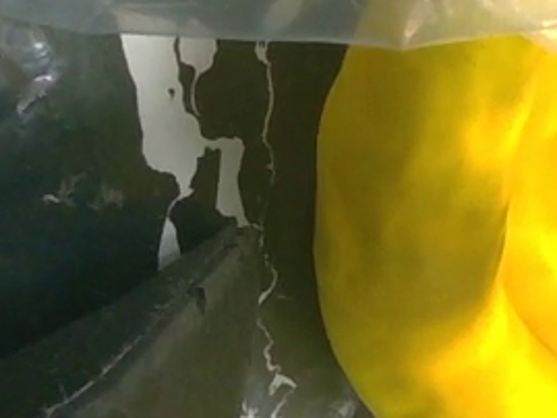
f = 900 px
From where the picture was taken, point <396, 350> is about 0.16 m away.
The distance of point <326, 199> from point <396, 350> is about 0.03 m.
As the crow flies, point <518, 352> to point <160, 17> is 0.09 m.
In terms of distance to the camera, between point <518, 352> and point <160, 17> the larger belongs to point <518, 352>.
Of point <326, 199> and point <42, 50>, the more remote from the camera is point <326, 199>.
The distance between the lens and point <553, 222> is 0.16 m.
